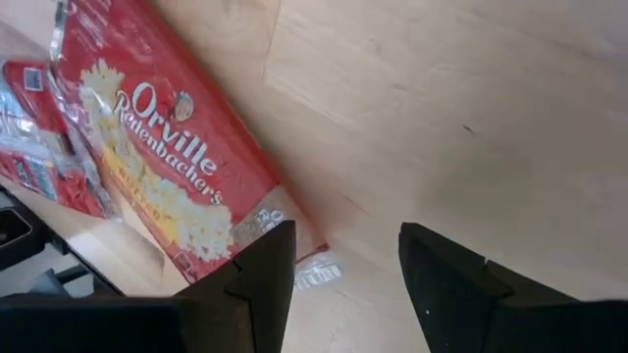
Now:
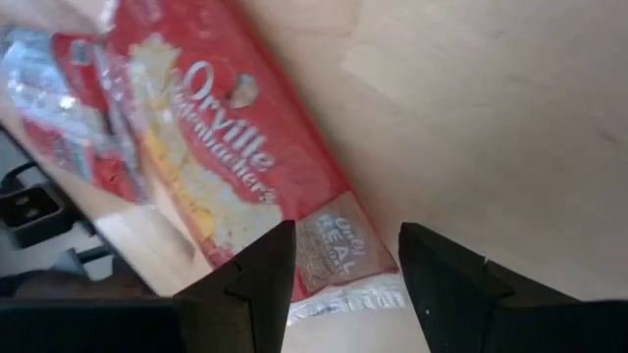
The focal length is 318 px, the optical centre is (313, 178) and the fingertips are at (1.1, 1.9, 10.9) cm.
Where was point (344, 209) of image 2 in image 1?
[277, 202]
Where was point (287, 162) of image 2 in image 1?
[227, 165]
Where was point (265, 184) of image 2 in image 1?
[213, 187]
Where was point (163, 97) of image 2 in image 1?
[115, 117]
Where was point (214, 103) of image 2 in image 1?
[160, 118]
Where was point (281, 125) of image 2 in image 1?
[218, 133]
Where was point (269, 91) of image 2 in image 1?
[205, 105]
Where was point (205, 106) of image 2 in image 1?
[153, 122]
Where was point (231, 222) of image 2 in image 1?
[190, 225]
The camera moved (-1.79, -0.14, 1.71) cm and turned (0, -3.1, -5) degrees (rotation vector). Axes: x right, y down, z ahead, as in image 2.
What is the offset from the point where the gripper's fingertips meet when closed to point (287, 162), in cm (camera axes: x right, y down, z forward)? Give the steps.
Match in image 1: (227, 165)
Lens distortion: small
With the camera's turn undone = (227, 165) rotated by (0, 3.1, 5) degrees = (247, 159)
Disparity in x = 247 − 287 = -40 px
Pixels from centre = 247 − 313 = -66 px
Depth = (focal length × move right − pixels from centre × move ahead) / disparity = (318 × (-1.79) − (-66) × 1.71) / (-40) = (-569.22 − (-112.86)) / (-40) = -456.36 / (-40) = 11.4 cm
Right of the camera = (x − centre x) × depth / focal length = (287 − 313) × 11.4 / 318 = -0.9 cm
Down from the camera = (y − centre y) × depth / focal length = (162 − 178) × 11.4 / 318 = -0.6 cm
From the fingertips = (right, down, depth) − fingertips = (-0.9, -0.6, 11.4) − (1.1, 1.9, 10.9) = (-2.0, -2.5, 0.5) cm
Would closing now pinch that exact spot? no
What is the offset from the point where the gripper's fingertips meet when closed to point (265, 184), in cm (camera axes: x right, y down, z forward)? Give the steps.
Match in image 1: (213, 187)
Lens distortion: small
With the camera's turn undone = (213, 187) rotated by (0, 3.1, 5) degrees = (231, 179)
Disparity in x = 231 − 265 = -34 px
Pixels from centre = 231 − 313 = -82 px
Depth = (focal length × move right − pixels from centre × move ahead) / disparity = (318 × (-1.79) − (-82) × 1.71) / (-34) = (-569.22 − (-140.22)) / (-34) = -429 / (-34) = 12.6 cm
Right of the camera = (x − centre x) × depth / focal length = (265 − 313) × 12.6 / 318 = -1.9 cm
Down from the camera = (y − centre y) × depth / focal length = (184 − 178) × 12.6 / 318 = 0.2 cm
From the fingertips = (right, down, depth) − fingertips = (-1.9, 0.2, 12.6) − (1.1, 1.9, 10.9) = (-3.0, -1.7, 1.7) cm
Would closing now pinch that exact spot? no
